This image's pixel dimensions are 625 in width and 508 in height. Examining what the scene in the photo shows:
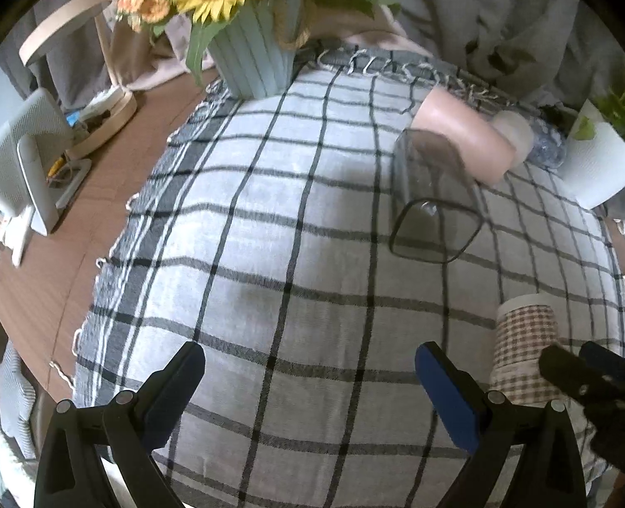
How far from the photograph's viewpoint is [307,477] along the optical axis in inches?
4.79

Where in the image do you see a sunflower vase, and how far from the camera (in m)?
(254, 58), 0.229 m

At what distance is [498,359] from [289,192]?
22.5 cm

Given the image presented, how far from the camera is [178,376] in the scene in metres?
0.074

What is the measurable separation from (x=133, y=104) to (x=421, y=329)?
536 millimetres

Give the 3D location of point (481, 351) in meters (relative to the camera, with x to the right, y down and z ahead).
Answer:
(0.129, 0.072, 0.154)

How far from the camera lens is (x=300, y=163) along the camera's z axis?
236 mm

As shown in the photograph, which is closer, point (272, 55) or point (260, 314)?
point (260, 314)

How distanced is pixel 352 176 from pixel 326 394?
0.597ft

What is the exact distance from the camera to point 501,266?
0.184 m

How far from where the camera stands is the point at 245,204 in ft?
0.704

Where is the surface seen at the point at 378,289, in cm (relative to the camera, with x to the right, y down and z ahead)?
(4.7, 2.5, 17.9)

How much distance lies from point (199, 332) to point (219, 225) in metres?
0.090

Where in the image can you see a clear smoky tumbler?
(433,205)

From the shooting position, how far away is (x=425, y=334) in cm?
16.3

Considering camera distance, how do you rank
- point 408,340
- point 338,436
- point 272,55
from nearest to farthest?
point 338,436 < point 408,340 < point 272,55

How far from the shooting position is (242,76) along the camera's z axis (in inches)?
9.94

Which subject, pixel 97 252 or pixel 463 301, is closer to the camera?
pixel 463 301

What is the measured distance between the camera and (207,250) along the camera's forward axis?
19.6 centimetres
